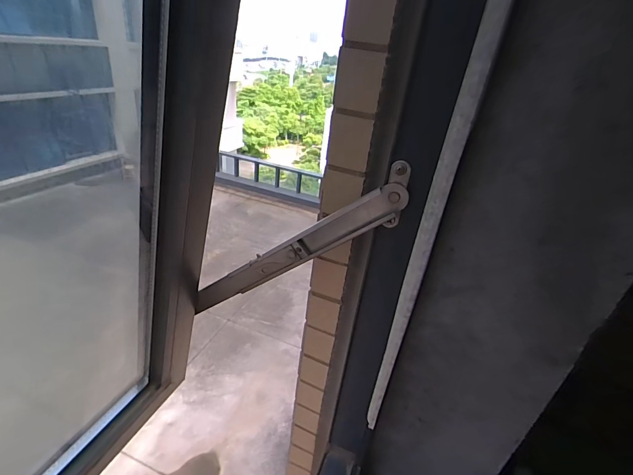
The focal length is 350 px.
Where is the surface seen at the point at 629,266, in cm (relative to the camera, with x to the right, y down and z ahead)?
(23.6, 2.2, 26.0)

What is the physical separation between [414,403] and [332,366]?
10.4cm

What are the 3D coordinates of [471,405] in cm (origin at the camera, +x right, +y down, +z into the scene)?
(16.8, 18.1, 37.5)

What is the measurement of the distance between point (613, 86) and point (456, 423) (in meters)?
0.354

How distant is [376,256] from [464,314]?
0.100 meters

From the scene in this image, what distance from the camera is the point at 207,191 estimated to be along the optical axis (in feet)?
1.080

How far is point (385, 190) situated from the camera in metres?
0.287

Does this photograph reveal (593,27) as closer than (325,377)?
Yes

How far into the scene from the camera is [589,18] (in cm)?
22.2

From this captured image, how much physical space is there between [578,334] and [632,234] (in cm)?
10.2

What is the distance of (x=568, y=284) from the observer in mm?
281

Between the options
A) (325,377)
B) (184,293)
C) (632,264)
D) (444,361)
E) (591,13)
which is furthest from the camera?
(325,377)

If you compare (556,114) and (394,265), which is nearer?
(556,114)

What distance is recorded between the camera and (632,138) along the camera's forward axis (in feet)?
0.767

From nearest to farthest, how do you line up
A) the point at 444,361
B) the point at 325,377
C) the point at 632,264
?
the point at 632,264
the point at 444,361
the point at 325,377

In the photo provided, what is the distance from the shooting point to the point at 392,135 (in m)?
0.271

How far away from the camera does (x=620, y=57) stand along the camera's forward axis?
22.6cm

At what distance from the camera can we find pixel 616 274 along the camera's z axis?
267 mm

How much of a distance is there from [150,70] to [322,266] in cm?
23.3

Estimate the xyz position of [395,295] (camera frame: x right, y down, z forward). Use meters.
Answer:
(0.072, 0.052, 0.314)

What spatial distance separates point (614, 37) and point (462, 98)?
0.334ft

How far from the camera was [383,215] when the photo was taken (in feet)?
0.968

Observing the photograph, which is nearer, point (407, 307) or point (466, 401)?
point (407, 307)
